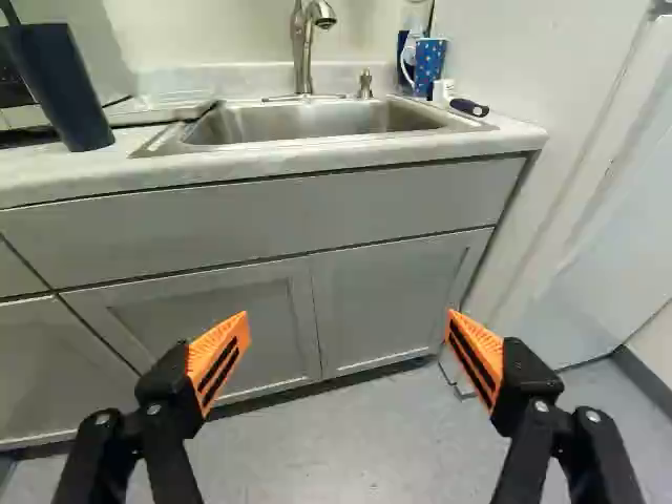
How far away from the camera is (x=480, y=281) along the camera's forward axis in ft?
2.36

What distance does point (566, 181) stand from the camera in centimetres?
45.9

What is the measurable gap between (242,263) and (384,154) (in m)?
0.34

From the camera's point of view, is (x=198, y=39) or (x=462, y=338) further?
(x=198, y=39)

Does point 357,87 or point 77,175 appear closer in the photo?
point 77,175

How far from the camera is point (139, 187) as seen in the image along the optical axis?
36.5cm

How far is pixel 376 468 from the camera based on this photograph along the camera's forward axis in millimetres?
775

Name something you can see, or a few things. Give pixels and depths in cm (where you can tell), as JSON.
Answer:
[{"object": "pale flat tray", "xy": [159, 112]}, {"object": "smaller blue patterned cup", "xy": [428, 66], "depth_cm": 72.9}, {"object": "steel sink", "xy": [303, 123], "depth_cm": 77.1}]

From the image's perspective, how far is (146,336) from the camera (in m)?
0.53

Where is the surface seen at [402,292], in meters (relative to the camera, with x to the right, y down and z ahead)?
(0.148, 0.078, 0.651)

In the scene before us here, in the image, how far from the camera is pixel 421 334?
2.761ft

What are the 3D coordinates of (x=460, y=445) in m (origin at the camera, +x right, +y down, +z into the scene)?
(0.379, 0.603, 0.819)

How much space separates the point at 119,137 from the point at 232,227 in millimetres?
280

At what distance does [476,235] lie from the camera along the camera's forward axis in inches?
23.65

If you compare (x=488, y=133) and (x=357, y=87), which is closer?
(x=488, y=133)

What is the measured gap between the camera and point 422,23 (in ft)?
2.58

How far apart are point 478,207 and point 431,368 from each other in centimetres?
72.5

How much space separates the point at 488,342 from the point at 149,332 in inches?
25.07
